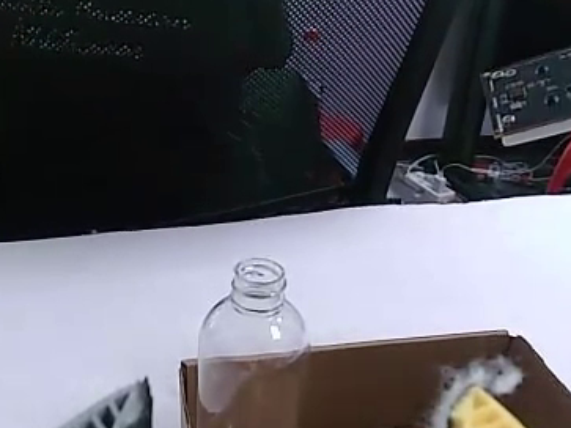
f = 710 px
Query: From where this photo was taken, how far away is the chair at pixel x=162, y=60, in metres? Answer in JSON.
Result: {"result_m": 0.609}
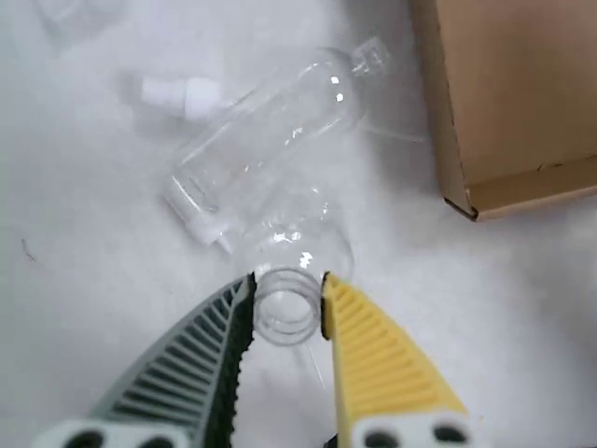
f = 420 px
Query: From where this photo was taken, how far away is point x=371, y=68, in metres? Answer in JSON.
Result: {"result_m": 0.207}
